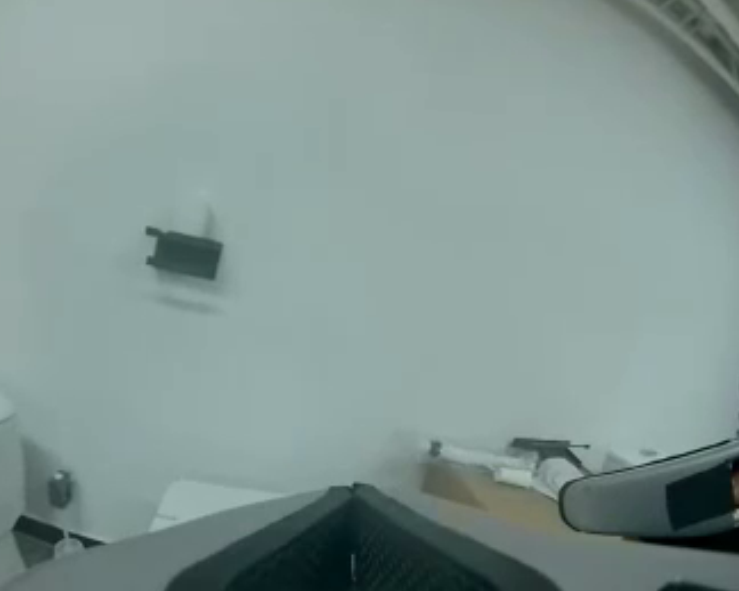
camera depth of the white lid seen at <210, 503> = 61 cm.
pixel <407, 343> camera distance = 88 cm.
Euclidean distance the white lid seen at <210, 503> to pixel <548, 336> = 100 cm.
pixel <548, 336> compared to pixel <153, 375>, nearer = Pixel <153, 375>.
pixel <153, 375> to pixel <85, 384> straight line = 21 cm.
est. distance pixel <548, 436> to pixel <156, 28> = 165 cm.
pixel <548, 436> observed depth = 102 cm.
